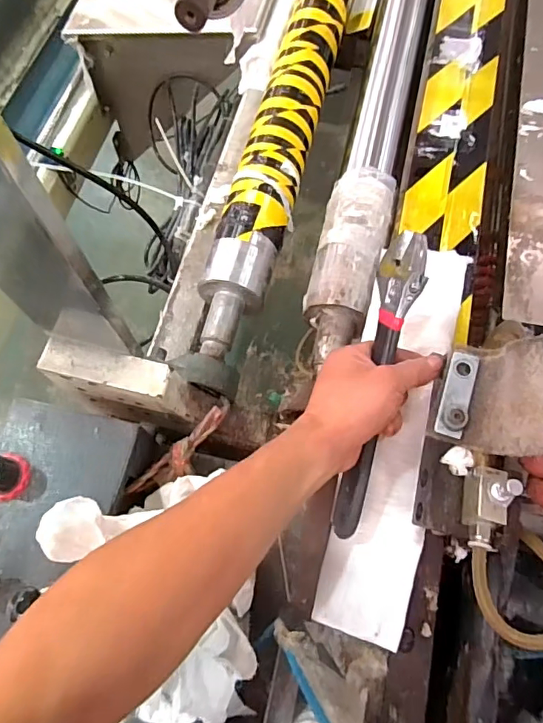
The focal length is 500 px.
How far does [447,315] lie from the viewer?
0.463 m

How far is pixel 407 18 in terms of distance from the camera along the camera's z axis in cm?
64.9

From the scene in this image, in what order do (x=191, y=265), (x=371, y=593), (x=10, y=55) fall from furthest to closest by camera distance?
1. (x=10, y=55)
2. (x=191, y=265)
3. (x=371, y=593)

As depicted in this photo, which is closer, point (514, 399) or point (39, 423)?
point (514, 399)

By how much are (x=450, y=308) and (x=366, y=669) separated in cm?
31.2

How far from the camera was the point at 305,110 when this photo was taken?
584 millimetres

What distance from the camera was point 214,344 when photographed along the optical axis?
0.492m

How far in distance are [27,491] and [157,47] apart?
2.319ft

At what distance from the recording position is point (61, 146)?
2.561ft

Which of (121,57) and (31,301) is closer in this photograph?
(31,301)

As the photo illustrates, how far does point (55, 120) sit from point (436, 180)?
58.9cm

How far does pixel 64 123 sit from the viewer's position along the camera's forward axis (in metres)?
0.776

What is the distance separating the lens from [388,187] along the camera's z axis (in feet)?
1.770

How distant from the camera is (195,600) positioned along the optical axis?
275 millimetres

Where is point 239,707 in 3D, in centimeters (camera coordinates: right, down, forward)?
(-2.4, 26.4, 37.7)

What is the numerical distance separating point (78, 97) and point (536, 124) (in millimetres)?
656

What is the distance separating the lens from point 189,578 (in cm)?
27.2

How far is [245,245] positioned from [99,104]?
19.58 inches

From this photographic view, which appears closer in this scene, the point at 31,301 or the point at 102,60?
the point at 31,301

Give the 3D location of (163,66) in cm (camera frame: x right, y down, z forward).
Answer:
(-17.4, -47.6, 79.7)

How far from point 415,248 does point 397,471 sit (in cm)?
18.1

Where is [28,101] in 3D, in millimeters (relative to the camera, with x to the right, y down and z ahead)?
(-391, -419, 798)

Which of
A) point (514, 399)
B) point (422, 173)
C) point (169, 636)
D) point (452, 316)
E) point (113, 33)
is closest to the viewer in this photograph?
point (169, 636)
